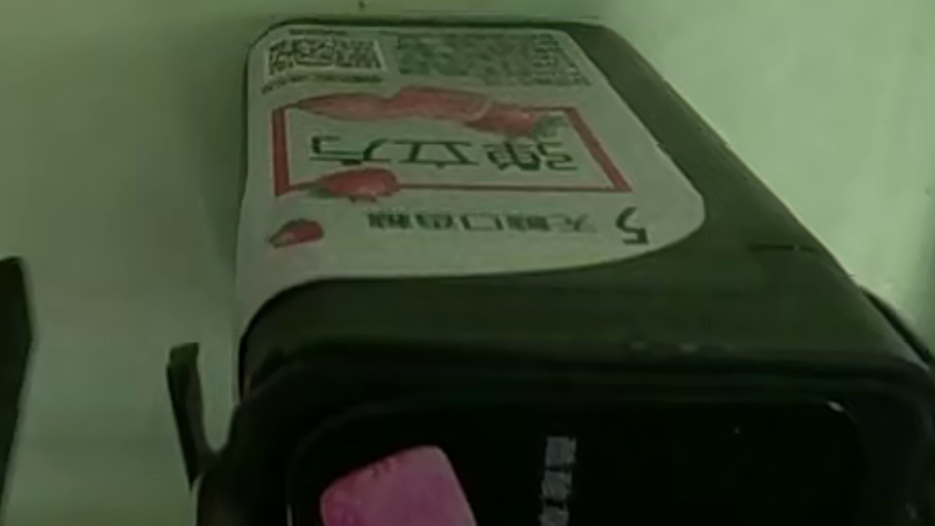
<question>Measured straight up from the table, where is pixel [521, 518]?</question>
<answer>About 0.079 m</answer>
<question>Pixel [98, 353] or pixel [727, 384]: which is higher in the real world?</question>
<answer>Pixel [727, 384]</answer>
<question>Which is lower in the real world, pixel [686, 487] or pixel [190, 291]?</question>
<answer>Pixel [190, 291]</answer>
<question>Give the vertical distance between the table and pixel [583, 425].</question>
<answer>About 0.078 m</answer>
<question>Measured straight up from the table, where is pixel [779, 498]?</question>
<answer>About 0.079 m</answer>
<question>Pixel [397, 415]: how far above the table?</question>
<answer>About 0.079 m</answer>
